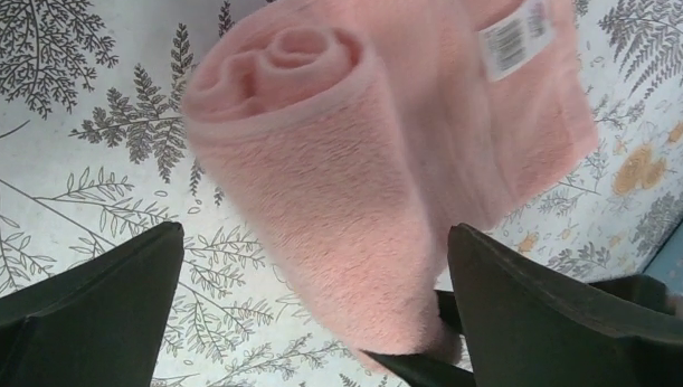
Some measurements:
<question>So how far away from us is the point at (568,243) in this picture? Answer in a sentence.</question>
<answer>The point at (568,243) is at a depth of 40.1 centimeters.</answer>
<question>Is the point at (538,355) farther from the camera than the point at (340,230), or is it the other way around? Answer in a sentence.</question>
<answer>Ranking the point at (538,355) and the point at (340,230) by depth, the farther comes out as the point at (340,230).</answer>
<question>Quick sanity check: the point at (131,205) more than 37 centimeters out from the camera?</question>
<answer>no</answer>
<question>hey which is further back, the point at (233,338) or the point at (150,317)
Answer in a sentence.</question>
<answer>When the point at (233,338) and the point at (150,317) are compared by camera distance, the farther is the point at (233,338).</answer>
